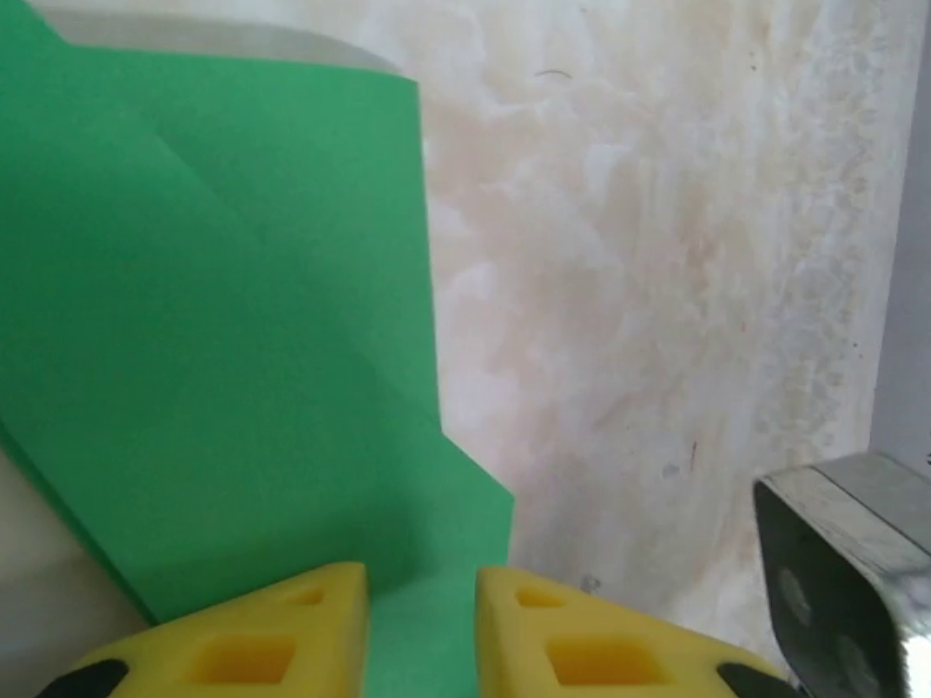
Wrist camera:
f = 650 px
How far sideways must you move the gripper to be aligned with the paper at (197,369), in cm? Round it.
Left by 3 cm.
What's the depth to the paper at (197,369), in cm? Round it.
8 cm.
In the eye-in-hand camera, how far vertically is the paper at (197,369) from the gripper's approach line, in cm? Round it.
Up by 4 cm.
